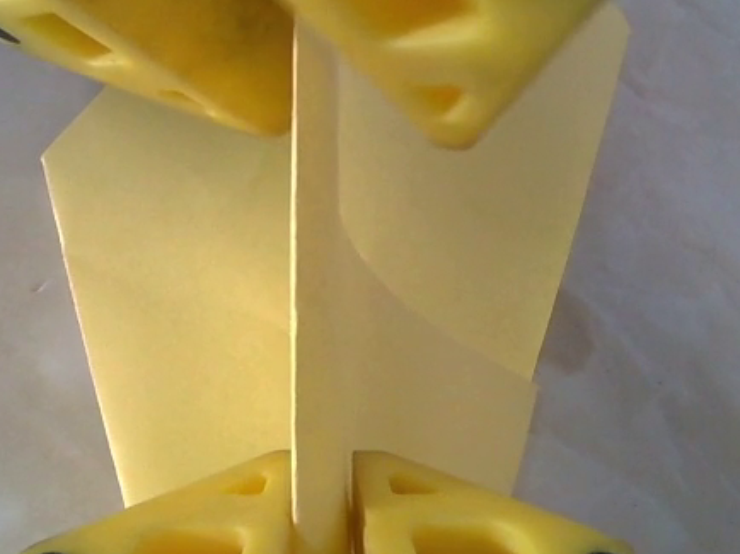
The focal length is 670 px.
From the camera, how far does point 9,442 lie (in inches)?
3.90

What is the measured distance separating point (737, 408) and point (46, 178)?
0.457 ft

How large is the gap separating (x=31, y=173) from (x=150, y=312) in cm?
3.6

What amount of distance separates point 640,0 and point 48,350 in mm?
177

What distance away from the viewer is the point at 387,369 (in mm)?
116

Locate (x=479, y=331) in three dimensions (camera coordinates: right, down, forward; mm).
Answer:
(20, 10, 128)

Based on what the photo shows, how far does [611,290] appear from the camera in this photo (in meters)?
0.141

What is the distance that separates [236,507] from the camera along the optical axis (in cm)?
7.4

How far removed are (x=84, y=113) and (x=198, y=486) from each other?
80 millimetres

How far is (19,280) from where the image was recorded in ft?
0.359

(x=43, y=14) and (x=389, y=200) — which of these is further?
(x=389, y=200)

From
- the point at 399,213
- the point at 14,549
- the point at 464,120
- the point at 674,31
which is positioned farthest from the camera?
the point at 674,31

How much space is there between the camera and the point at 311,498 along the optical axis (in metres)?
0.080

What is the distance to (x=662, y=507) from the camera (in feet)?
0.405

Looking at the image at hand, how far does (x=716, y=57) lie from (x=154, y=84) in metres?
0.167

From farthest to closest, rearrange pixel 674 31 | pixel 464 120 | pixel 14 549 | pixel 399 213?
pixel 674 31, pixel 399 213, pixel 14 549, pixel 464 120

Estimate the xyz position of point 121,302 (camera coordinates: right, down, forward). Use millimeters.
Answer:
(-42, 4, 112)

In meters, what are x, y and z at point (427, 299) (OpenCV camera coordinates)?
(0.011, 0.004, 0.128)

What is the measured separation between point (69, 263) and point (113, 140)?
0.026m

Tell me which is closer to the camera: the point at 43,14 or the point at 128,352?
the point at 43,14

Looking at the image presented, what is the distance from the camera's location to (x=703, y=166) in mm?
165

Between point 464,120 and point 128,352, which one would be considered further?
point 128,352

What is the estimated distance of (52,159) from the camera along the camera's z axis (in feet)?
0.393
